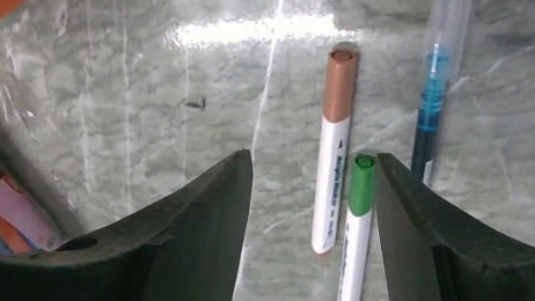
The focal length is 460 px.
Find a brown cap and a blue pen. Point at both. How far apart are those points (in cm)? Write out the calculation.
Brown cap: pixel (343, 61), depth ≈ 19.0 cm
Blue pen: pixel (451, 10), depth ≈ 17.1 cm
Gap across the image ≈ 4.3 cm
Depth gap = 19.0 - 17.1 = 1.9 cm
Straight-line distance = sqrt(gap across the image^2 + depth gap^2) = sqrt(4.3^2 + 1.9^2) = 4.7 cm
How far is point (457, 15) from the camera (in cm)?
17.1
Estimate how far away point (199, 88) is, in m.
0.23
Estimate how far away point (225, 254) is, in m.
0.11
